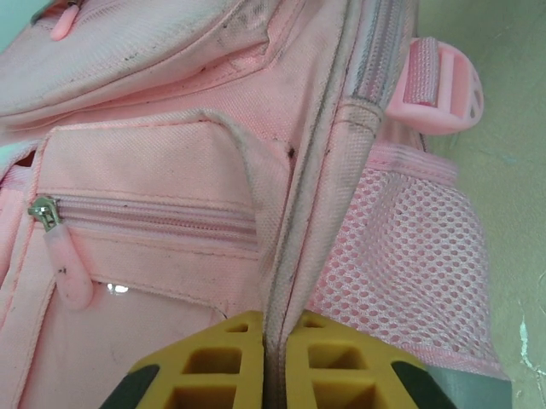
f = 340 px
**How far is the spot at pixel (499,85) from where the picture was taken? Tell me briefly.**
Looks like 21.0 centimeters.

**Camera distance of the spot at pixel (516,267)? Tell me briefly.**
Roughly 17.0 centimeters from the viewpoint.

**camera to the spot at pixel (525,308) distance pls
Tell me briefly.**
I'd estimate 16.2 centimeters.

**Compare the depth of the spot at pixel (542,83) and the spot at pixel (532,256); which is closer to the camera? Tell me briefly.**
That's the spot at pixel (532,256).

